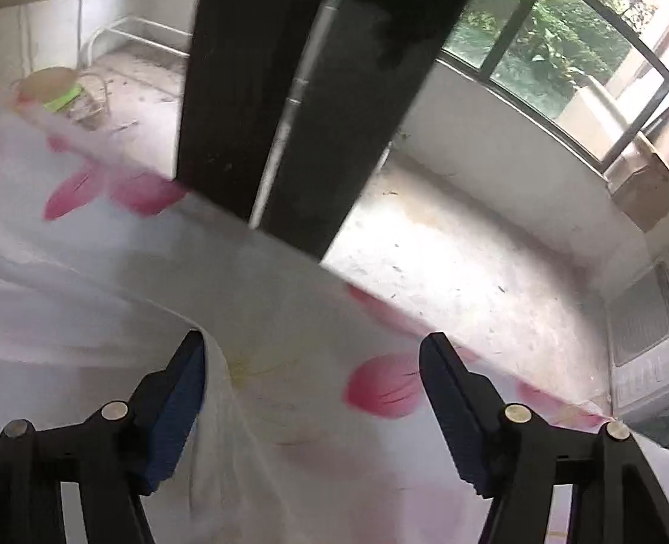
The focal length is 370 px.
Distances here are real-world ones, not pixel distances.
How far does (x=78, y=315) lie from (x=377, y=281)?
1091 mm

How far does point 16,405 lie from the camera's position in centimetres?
11.0

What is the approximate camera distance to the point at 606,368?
139.1 cm

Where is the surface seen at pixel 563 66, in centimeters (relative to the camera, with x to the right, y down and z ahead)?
(95.4, -81.0, 112.0)

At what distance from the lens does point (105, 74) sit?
1.25 m

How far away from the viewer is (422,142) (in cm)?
148.1

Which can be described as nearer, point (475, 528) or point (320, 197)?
point (475, 528)

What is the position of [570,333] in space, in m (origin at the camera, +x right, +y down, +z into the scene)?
(1.071, 0.293, 1.418)

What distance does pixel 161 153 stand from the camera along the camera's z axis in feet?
3.70

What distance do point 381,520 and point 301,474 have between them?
0.146 feet

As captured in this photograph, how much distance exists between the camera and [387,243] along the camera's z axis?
51.56 inches

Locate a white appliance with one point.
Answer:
(662, 343)

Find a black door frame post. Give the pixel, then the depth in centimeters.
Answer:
(270, 44), 15.9 centimeters

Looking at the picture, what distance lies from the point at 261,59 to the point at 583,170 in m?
1.59

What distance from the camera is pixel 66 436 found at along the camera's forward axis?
6.2 cm

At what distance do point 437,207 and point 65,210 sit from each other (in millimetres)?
1505

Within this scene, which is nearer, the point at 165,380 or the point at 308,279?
the point at 165,380

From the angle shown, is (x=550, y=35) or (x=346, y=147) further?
(x=550, y=35)

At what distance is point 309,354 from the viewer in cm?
17.8
